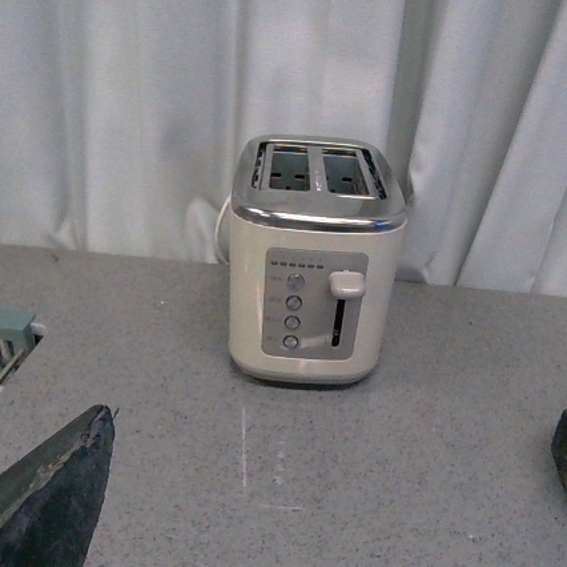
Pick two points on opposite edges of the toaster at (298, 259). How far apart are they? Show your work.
True span: about 14.2 cm
Edge pixels: (229, 259), (397, 259)
Span in pixels = 397 - 229 = 168 px
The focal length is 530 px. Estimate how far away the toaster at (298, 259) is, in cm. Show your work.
Distance = focal length * true span / span in pixels = 530 * 14.2 / 168 = 44.8 cm
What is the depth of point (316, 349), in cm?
48.4
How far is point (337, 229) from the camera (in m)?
0.42
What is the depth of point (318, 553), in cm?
37.6
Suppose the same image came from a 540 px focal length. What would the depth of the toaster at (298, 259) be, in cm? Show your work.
Distance = focal length * true span / span in pixels = 540 * 14.2 / 168 = 45.6 cm
